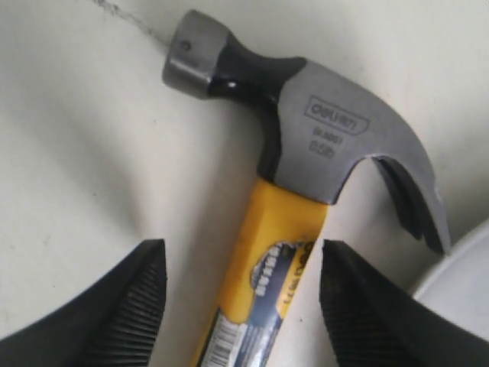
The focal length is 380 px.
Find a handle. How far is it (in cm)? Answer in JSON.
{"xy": [283, 225], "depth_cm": 11.8}
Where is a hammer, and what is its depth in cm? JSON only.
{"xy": [325, 124], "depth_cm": 11.2}
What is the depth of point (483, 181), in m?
0.146
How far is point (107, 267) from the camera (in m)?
0.129
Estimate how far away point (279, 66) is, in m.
0.111
